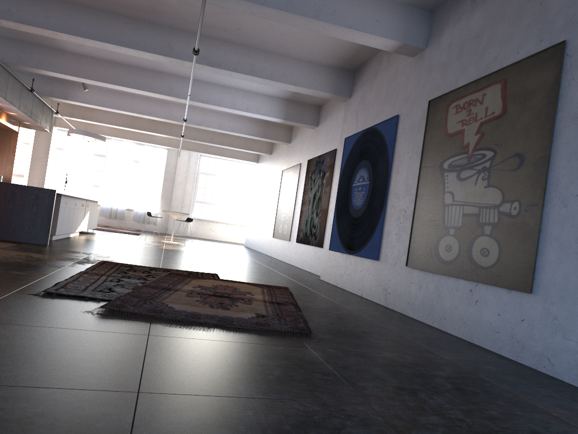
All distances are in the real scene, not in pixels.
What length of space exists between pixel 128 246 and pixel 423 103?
751 cm

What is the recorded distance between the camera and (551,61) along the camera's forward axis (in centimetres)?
427

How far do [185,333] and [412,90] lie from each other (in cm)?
485

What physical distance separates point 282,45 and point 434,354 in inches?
251

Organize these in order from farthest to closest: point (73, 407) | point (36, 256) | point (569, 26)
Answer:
1. point (36, 256)
2. point (569, 26)
3. point (73, 407)

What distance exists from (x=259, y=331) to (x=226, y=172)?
19996 millimetres

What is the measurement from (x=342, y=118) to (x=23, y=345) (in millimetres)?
8633

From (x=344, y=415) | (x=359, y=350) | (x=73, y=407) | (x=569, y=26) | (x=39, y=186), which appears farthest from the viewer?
(x=39, y=186)

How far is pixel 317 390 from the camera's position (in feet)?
8.57

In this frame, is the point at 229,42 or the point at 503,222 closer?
the point at 503,222

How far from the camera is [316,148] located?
12.1 m

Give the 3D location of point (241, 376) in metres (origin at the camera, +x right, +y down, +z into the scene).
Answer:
(-0.37, 0.79, 2.66)

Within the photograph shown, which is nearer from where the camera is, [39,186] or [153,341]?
[153,341]

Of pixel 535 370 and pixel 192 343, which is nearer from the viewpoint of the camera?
pixel 192 343

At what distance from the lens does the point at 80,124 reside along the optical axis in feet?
61.5

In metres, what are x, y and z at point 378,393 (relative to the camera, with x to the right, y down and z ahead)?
(0.37, 0.90, 2.72)

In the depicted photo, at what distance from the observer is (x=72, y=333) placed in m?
3.05

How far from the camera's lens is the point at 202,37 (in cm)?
867

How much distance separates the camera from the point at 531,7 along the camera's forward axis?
4.66 meters

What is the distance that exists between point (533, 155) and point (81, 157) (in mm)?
20794

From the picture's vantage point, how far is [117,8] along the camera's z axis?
316 inches

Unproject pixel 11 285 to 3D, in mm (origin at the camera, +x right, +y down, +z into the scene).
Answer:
(-2606, 498, 4361)

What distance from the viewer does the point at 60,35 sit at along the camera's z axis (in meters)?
8.20
